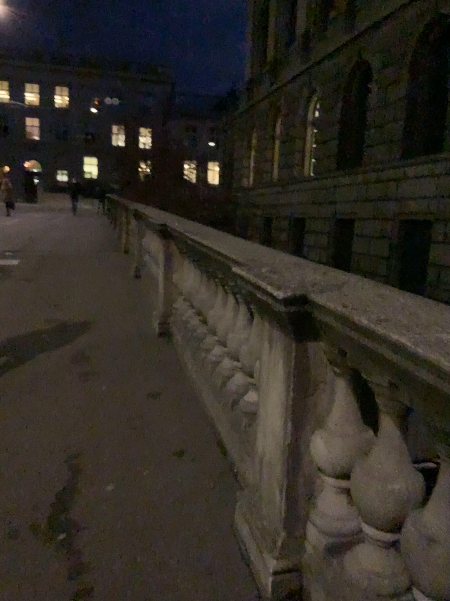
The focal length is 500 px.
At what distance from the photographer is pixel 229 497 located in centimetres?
224

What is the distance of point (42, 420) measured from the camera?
9.61 ft

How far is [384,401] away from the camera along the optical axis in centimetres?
129

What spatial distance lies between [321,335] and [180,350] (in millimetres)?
2545

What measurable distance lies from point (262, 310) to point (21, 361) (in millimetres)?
2790

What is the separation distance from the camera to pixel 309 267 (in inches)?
70.2

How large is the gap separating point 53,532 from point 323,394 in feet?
4.01

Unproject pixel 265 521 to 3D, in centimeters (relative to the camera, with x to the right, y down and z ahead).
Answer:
(15, 81, 179)

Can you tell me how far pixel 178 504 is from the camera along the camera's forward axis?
217 cm

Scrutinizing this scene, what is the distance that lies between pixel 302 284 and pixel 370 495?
0.63 m

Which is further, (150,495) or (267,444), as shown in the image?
(150,495)

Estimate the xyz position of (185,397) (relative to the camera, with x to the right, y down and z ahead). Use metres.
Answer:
(-0.26, 0.68, 3.34)

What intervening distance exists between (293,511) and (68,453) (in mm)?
1352

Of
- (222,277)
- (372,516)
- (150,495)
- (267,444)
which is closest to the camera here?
(372,516)

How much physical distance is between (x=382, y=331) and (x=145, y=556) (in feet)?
4.39

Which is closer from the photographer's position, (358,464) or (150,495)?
(358,464)

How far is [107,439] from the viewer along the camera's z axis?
2.73 meters

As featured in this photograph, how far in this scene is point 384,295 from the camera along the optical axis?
4.69ft

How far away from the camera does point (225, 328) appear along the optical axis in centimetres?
291

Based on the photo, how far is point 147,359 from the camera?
404cm

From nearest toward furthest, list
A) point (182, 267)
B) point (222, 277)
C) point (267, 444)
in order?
1. point (267, 444)
2. point (222, 277)
3. point (182, 267)

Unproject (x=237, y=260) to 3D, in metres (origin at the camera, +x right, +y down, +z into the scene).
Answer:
(0.05, -0.14, 2.05)
